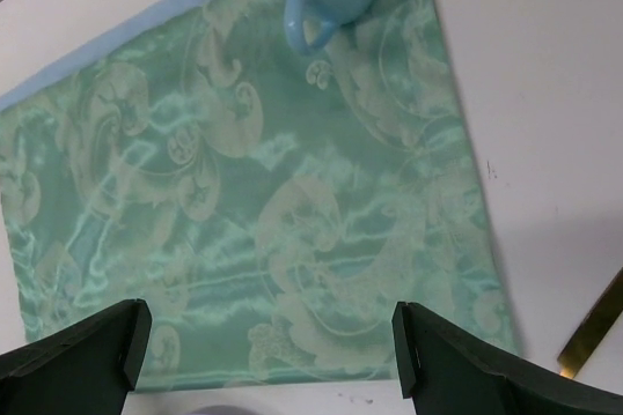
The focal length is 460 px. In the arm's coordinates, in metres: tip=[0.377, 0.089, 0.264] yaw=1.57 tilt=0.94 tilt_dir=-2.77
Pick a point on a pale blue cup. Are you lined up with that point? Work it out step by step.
Pale blue cup: pixel (335, 2)
Spot straight below the gripper: (419, 271)
Gap right in the image ≈ -0.050 m
Gap up in the image ≈ 0.201 m
Image right, in the arm's axes = (cos(yaw), sin(yaw)) = (cos(1.57), sin(1.57)) = (0.001, 1.000)
Image up, in the arm's axes = (-sin(yaw), cos(yaw)) = (-1.000, 0.001)
Move = gap right × image right + gap up × image up = -0.050 × (0.001, 1.000) + 0.201 × (-1.000, 0.001) = (-0.201, -0.050) m
Target = tip + move = (0.377, 0.089) + (-0.201, -0.050) = (0.176, 0.039) m
Length of the move = √((-0.201)² + (-0.050)²) = 0.207 m
Lined up (within 0.02 m)? 0.207 ≥ 0.02, so no
